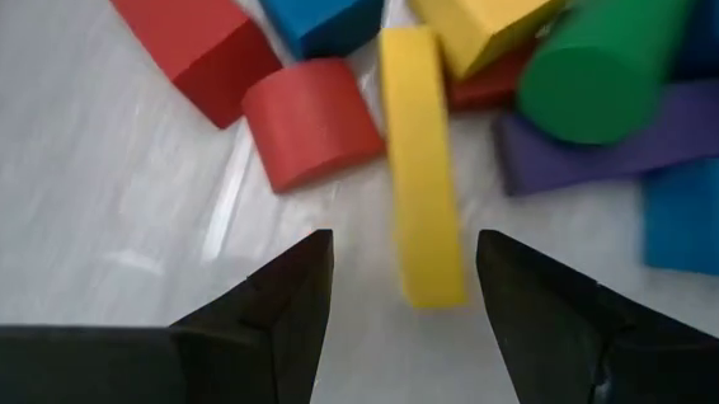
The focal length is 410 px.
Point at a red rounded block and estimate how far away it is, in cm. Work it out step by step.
Position in the image: (314, 123)
Edges: (254, 143), (365, 100)
Size in pixels = sqrt((365 - 254)^2 + (143 - 100)^2) = 119 px
True size: about 3.5 cm
Distance from the camera = focal length * true size / size in pixels = 410 * 3.5 / 119 = 12.1 cm
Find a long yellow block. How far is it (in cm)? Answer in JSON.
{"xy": [422, 175], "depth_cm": 10.9}
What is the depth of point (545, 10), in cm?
9.9
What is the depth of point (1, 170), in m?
0.134
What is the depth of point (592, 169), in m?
0.119
